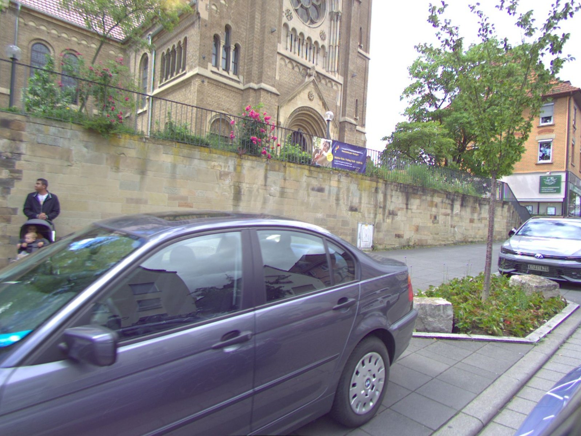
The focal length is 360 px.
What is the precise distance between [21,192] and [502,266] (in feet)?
34.0

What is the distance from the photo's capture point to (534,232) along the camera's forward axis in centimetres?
1020

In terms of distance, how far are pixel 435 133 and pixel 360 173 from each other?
13.4 m

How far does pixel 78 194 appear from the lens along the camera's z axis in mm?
7091

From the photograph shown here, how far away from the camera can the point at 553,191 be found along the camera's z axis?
106ft

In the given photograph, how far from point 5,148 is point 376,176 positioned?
1027 centimetres

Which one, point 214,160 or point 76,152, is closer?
point 76,152

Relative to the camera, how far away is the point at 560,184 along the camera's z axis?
31.9 meters

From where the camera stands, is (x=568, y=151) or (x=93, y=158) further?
(x=568, y=151)

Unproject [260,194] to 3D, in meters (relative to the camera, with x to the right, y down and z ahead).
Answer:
(-0.82, -0.62, 9.80)

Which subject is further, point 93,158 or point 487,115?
point 93,158

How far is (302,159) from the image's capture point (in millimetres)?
11653

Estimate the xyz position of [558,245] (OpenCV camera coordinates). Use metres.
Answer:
(5.74, 0.57, 8.12)

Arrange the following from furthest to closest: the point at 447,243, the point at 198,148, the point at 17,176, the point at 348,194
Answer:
1. the point at 447,243
2. the point at 348,194
3. the point at 198,148
4. the point at 17,176

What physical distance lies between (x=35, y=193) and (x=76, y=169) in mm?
970

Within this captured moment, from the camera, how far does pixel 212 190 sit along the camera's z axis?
8928mm

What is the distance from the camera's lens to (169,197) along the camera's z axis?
8.23 m

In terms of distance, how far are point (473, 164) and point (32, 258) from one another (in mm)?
28751

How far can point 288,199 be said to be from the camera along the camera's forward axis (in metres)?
10.4

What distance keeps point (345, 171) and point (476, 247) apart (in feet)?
22.2

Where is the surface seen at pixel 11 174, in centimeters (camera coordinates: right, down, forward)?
(-521, -77, 641)

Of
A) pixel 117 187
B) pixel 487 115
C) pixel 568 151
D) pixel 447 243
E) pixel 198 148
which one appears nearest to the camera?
pixel 487 115

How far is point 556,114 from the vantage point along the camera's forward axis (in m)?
32.4
